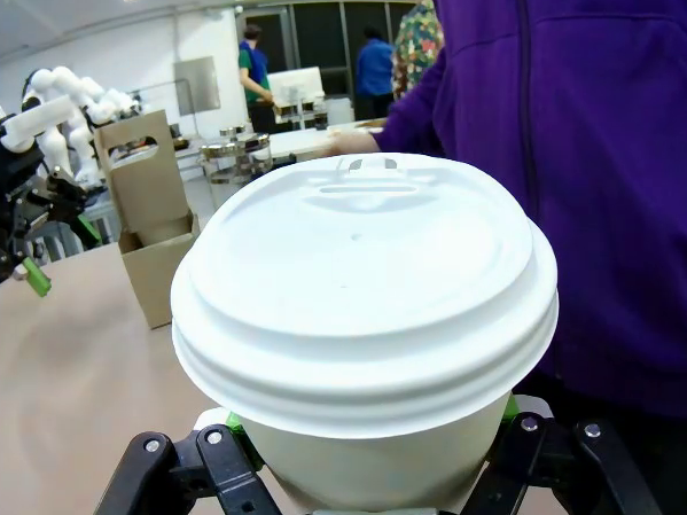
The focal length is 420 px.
Measured from the camera, the spot at (146, 383) is 34 centimeters away.
The camera depth at the spot at (33, 151) is 32 centimeters.
The actual distance between the spot at (33, 151) and the spot at (153, 188) is close to 16 centimeters.
